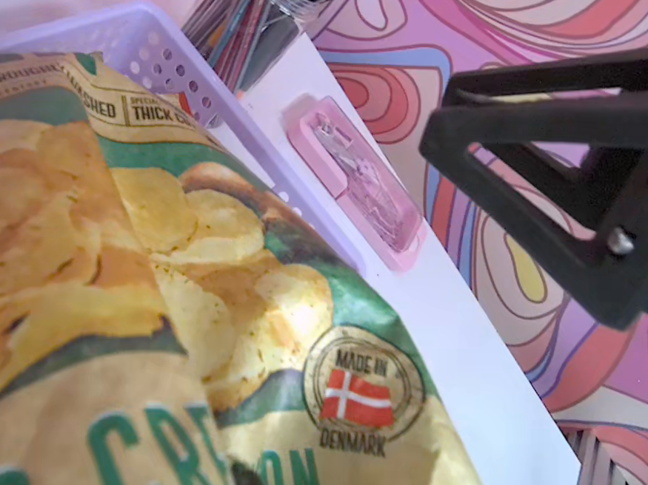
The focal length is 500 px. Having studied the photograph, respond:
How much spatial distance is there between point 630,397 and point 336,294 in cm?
68.8

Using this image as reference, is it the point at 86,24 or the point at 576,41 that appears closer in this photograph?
the point at 86,24

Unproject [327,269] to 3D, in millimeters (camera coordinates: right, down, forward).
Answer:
(0, 7, 148)

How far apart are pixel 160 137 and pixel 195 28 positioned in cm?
31.2

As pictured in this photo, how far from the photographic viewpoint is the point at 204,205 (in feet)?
0.443

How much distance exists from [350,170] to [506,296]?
0.305m

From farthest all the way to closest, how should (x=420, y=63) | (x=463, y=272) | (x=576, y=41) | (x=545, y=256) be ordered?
1. (x=463, y=272)
2. (x=420, y=63)
3. (x=576, y=41)
4. (x=545, y=256)

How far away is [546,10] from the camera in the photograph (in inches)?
24.29

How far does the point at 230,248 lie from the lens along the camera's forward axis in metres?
0.133

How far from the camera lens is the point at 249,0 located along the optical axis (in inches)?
14.56

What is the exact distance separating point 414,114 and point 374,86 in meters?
0.070

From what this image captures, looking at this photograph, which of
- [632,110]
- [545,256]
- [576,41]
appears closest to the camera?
[632,110]

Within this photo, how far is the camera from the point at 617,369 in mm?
701

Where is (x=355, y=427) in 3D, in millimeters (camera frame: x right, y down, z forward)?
(6, 40, 121)

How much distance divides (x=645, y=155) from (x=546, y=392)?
2.164 feet

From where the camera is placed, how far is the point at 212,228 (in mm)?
132

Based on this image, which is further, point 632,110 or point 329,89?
point 329,89

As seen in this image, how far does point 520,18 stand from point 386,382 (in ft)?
2.002

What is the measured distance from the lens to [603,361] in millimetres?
707

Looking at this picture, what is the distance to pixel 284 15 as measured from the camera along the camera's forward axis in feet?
1.262

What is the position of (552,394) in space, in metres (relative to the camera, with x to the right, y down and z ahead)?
(0.292, 0.188, 0.750)

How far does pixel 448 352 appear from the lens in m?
0.580

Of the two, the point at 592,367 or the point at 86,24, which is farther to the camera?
the point at 592,367
